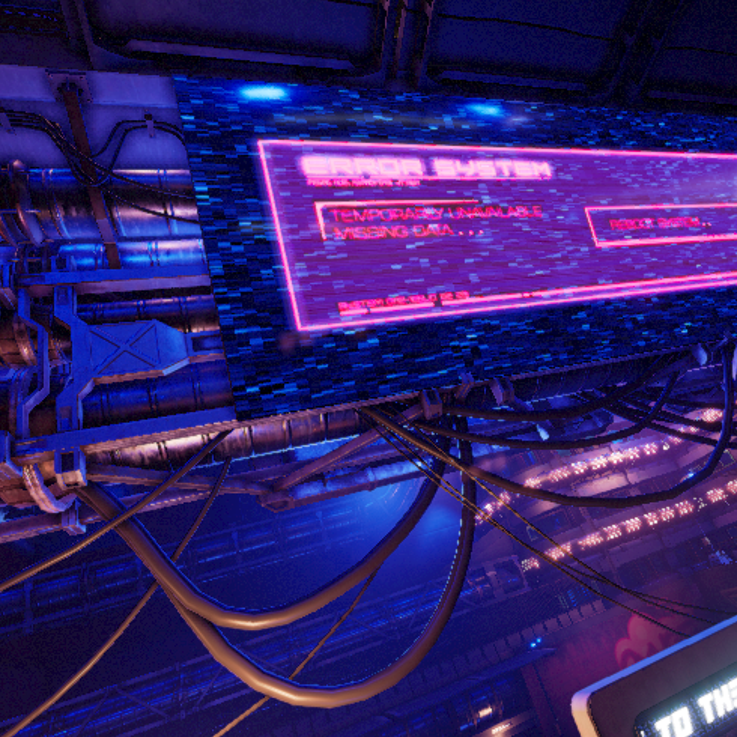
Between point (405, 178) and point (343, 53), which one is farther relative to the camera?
point (343, 53)

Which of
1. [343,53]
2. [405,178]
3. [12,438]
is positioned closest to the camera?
[12,438]

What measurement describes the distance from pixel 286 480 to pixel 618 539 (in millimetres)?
30546

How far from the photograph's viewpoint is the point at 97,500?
17.8 ft

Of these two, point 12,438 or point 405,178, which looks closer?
point 12,438

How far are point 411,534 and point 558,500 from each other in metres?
33.2

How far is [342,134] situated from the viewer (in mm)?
6797

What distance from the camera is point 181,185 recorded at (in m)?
7.20

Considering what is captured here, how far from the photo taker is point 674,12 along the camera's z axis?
7896 mm

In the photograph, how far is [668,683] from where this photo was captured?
3.51 m

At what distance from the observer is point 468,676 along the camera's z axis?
2294cm

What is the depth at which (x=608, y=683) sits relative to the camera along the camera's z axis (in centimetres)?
348

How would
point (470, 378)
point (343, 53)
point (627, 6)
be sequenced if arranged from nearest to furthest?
1. point (470, 378)
2. point (343, 53)
3. point (627, 6)

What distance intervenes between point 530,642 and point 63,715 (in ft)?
71.6

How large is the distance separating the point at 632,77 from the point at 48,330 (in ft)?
33.4

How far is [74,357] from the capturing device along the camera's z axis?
5.56 meters

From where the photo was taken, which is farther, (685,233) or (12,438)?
(685,233)

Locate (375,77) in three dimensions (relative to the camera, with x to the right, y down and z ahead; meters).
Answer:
(0.14, -4.14, 7.35)

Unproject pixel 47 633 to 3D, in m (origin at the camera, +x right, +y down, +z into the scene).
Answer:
(-20.98, 17.61, 32.15)

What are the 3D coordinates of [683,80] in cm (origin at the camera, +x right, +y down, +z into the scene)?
(606, -547, 924)

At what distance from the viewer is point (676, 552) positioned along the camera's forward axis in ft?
100

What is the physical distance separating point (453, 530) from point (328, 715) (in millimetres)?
18235

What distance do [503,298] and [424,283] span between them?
1170 millimetres
